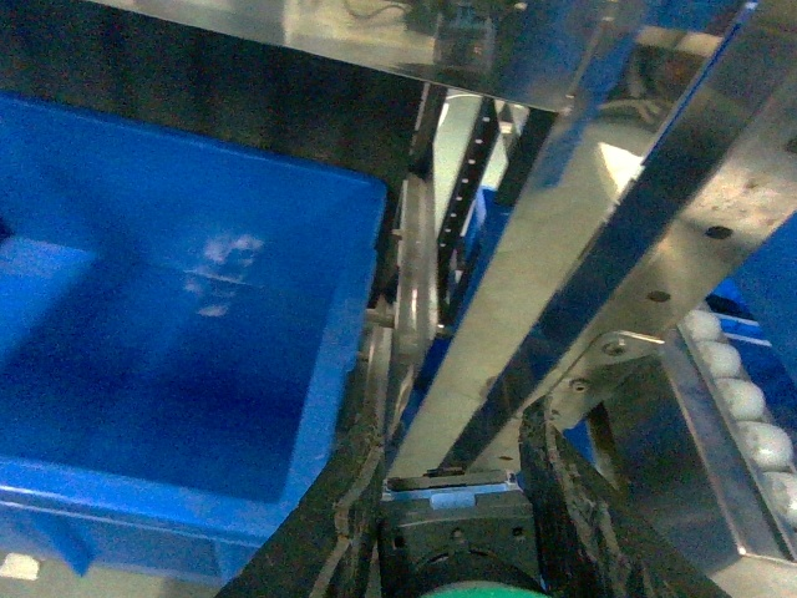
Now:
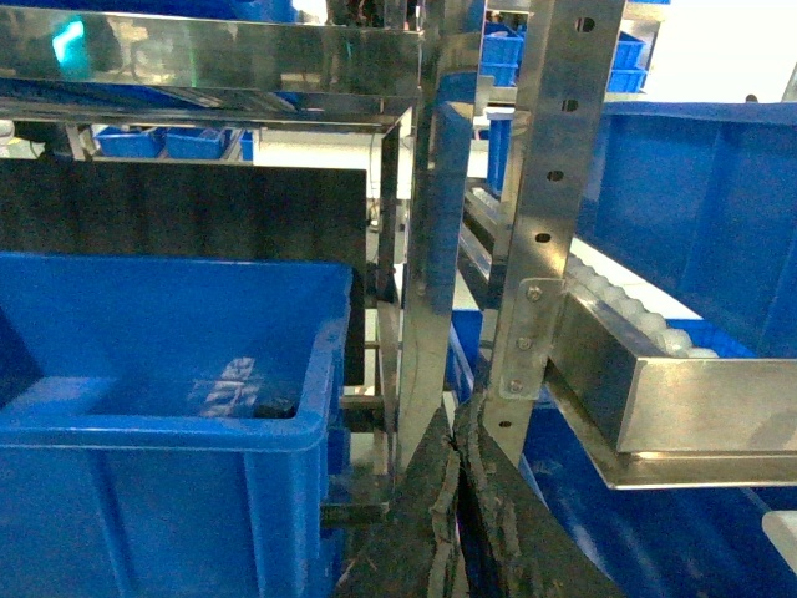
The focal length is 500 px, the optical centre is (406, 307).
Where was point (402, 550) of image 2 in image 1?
on the gripper
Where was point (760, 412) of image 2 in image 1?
out of view
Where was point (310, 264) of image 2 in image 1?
[337, 175]
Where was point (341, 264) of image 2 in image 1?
[375, 181]
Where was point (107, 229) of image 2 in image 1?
[78, 73]
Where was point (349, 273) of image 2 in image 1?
[383, 194]
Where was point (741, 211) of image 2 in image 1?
out of view
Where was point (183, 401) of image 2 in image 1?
[176, 294]
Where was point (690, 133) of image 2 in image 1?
out of view
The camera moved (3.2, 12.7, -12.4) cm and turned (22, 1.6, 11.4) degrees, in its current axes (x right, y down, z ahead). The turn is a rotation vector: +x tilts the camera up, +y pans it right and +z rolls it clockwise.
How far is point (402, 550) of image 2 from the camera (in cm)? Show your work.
Match in image 1: it moves with the camera, so can't triangulate
Depth ≈ 6.4 cm
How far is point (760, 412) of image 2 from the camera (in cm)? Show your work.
Match in image 1: out of view, so can't triangulate
Depth ≈ 32.4 cm
